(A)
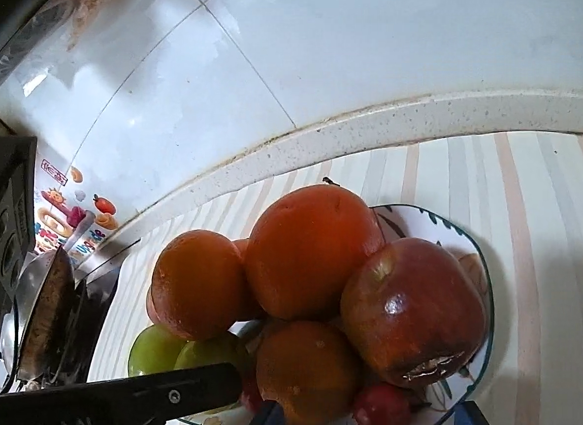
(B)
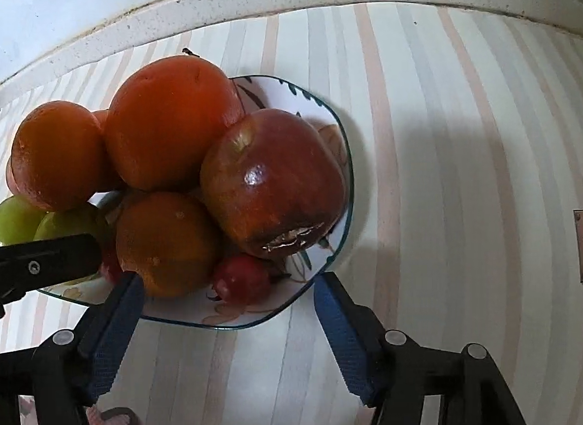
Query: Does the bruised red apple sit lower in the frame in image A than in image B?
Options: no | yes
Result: yes
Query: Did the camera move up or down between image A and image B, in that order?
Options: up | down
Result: down
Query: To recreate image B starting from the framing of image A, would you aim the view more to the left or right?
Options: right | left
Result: right
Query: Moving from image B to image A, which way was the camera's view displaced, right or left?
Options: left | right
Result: left
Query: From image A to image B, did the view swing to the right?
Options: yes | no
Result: yes
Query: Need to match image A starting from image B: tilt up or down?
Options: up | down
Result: up
